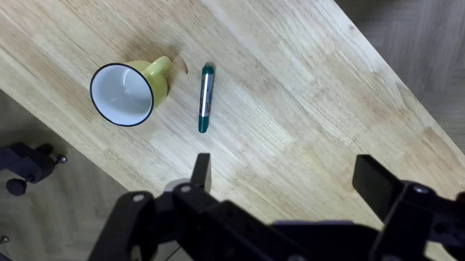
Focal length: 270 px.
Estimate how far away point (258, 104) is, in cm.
46.4
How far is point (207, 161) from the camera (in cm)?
14.4
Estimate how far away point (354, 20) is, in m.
1.03
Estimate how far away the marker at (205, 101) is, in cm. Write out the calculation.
Physical size ≈ 12.1 cm
Endpoints: (203, 132), (208, 63)
Size in the image = √((208 - 203)² + (132 - 63)²) = 69 px
Distance from the camera = focal length × physical size / size in the image = 270 × 12.1 / 69 = 47.3 cm
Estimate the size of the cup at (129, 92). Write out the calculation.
Physical size ≈ 11.4 cm
Endpoints: (91, 98), (167, 88)
Size in the image = √((167 - 91)² + (98 - 88)²) = 77 px
